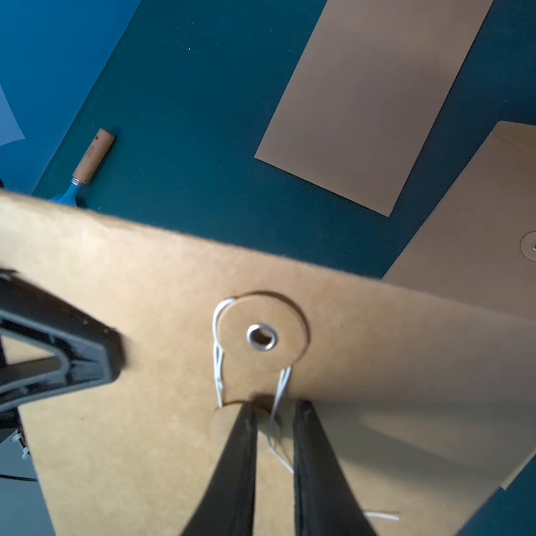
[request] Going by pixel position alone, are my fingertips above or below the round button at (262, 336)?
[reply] below
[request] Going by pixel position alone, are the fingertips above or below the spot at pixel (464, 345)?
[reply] below
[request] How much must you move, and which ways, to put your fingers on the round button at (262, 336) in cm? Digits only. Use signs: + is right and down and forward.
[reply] (-0.3, -3.2, 0.1)
